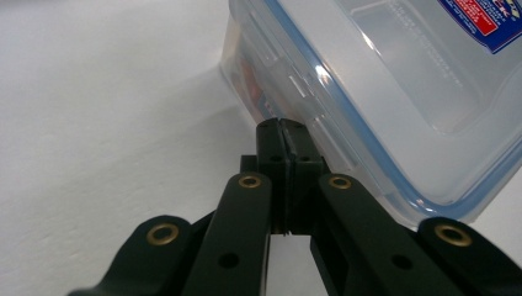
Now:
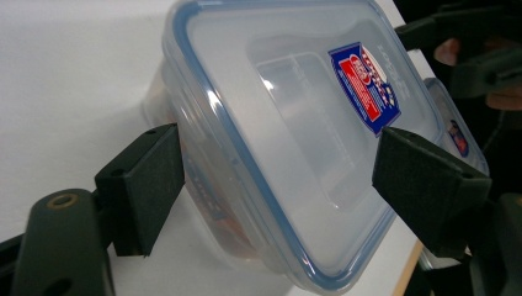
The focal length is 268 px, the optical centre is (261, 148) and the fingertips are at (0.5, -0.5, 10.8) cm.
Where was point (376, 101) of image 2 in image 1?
[489, 13]
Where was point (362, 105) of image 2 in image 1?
[468, 17]
